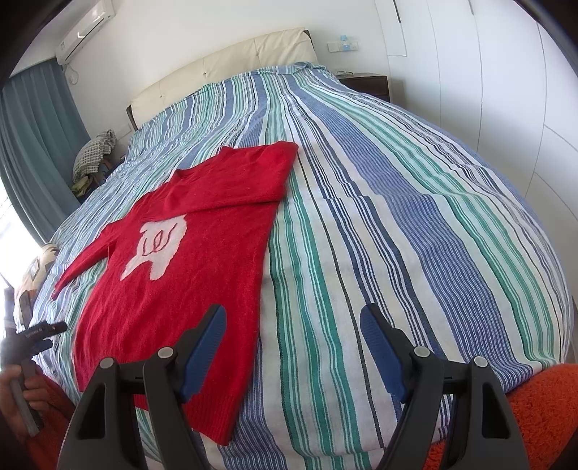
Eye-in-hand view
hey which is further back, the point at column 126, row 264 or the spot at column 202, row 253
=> the point at column 126, row 264
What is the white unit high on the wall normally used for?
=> Cooling or heating the room
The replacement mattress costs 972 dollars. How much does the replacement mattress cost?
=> 972 dollars
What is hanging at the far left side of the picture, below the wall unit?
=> It is a grey-blue curtain.
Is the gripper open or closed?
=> The gripper is open.
